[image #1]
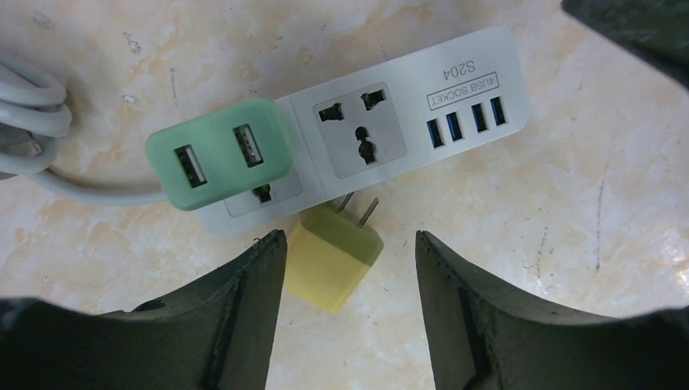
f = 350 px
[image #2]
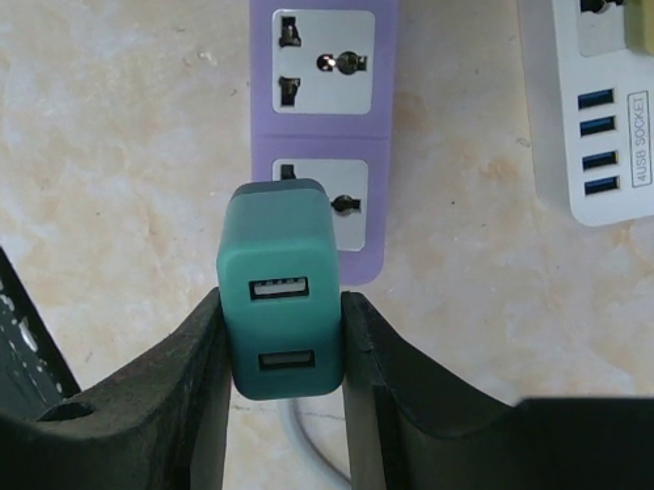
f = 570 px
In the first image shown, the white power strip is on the right.
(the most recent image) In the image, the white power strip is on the right.
